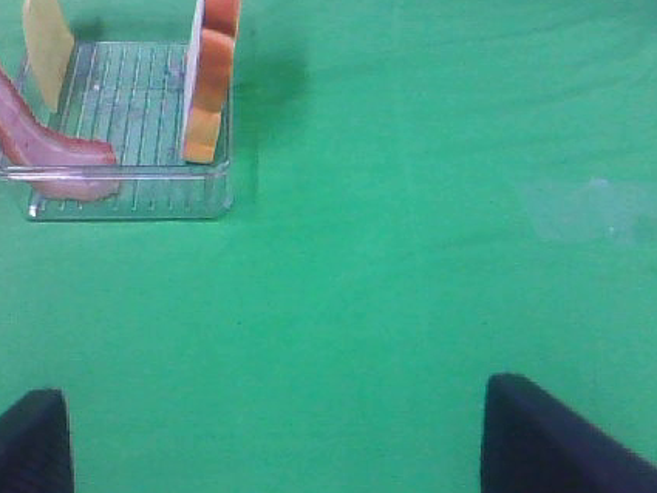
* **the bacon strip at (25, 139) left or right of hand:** left
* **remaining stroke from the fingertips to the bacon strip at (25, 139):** 33.8 cm
